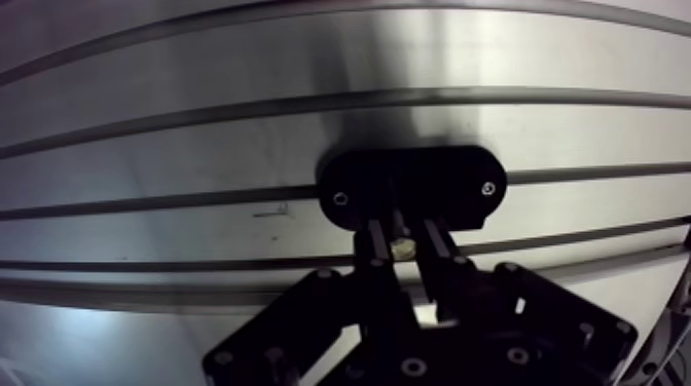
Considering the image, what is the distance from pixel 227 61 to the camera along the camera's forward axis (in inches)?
7.17

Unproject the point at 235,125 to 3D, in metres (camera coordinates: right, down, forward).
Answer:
(-0.049, -0.037, 0.200)

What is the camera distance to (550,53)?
0.175 m

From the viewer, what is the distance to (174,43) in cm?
17.7

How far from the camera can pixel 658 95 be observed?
184 millimetres

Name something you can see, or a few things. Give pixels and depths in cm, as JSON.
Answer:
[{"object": "black oval holder", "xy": [459, 183], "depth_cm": 20.1}]

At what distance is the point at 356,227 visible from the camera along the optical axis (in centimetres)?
21.4

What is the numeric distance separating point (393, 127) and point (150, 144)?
133 mm

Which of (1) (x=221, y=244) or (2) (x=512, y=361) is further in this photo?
(1) (x=221, y=244)

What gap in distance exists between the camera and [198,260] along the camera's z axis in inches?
9.64

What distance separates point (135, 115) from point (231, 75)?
6.1 centimetres

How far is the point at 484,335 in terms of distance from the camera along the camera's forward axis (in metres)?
0.092

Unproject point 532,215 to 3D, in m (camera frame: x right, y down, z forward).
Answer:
(0.126, 0.011, 0.225)

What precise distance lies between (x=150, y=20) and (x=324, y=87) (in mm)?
97

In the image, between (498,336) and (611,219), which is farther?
(611,219)

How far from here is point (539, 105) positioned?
0.623ft

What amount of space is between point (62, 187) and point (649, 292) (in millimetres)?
459
